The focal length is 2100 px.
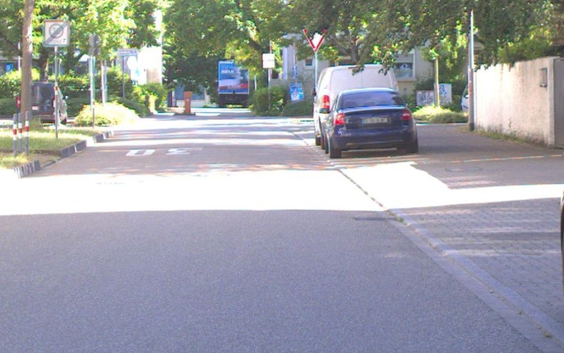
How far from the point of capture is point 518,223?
22.9m

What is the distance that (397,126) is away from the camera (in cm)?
4239

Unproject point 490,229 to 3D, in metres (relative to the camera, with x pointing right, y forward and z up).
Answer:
(2.19, 22.08, -0.55)

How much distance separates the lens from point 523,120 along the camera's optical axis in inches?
1949

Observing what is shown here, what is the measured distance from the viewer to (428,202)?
2687cm

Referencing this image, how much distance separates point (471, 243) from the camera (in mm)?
20155

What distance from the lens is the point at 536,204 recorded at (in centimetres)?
2572

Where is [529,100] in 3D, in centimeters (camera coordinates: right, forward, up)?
(570, 4831, 172)

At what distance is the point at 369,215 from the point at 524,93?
2471 centimetres

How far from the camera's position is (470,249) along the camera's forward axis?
19709mm

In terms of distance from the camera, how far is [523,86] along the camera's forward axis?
162ft

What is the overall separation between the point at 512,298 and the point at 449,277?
1610mm

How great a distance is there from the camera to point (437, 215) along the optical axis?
80.0 feet

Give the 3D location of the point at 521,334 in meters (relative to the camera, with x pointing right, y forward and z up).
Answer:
(1.48, 13.00, -0.96)
